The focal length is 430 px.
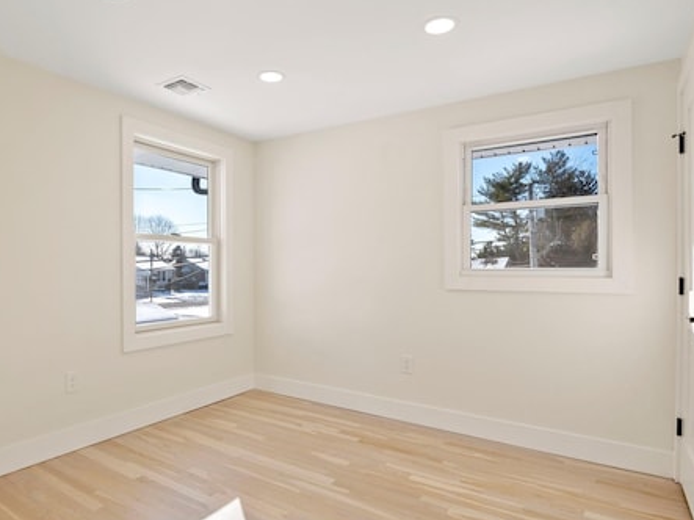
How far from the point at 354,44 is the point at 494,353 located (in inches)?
87.5

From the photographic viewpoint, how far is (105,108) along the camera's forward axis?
9.40 ft

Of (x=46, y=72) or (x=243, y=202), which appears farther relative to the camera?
(x=243, y=202)

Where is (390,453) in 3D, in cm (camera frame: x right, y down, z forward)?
(27, 124, 281)

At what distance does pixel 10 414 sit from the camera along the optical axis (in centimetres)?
231

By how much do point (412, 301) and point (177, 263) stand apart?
1984 mm

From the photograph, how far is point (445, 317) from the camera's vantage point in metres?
3.34

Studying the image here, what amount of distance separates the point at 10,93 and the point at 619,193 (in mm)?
3688

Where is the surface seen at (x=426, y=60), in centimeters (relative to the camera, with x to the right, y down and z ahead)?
(45, -118, 263)

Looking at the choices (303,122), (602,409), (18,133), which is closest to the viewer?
(18,133)

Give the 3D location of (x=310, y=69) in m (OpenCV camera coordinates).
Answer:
(-0.23, -1.17, 2.67)

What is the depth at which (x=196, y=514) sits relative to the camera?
2.02 metres

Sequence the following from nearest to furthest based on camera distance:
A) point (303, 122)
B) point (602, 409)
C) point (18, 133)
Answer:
point (18, 133), point (602, 409), point (303, 122)

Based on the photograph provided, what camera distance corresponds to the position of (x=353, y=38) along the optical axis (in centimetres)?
233

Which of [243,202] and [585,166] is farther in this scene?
[243,202]

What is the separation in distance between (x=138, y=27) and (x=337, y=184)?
2.01 meters

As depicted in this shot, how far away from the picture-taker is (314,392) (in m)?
3.85

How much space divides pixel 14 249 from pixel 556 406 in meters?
3.53

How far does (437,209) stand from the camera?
132 inches

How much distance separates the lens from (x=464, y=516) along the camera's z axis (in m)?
2.14

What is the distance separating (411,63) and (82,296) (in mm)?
2578

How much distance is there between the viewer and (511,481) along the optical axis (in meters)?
2.52

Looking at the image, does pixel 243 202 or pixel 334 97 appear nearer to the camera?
pixel 334 97
